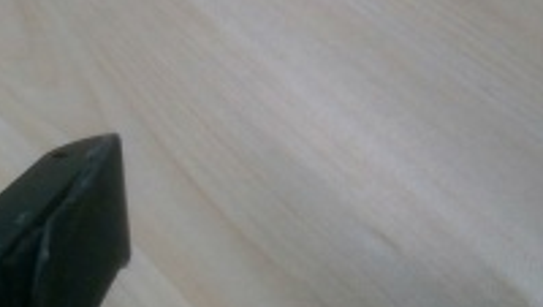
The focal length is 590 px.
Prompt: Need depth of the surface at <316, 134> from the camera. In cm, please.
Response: 15 cm

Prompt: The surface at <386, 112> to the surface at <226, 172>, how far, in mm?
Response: 45 mm

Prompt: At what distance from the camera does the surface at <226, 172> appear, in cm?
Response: 15 cm

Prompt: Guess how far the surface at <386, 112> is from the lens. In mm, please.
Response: 154 mm

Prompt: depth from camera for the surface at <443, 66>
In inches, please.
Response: 6 in

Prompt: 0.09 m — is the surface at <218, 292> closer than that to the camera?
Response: no

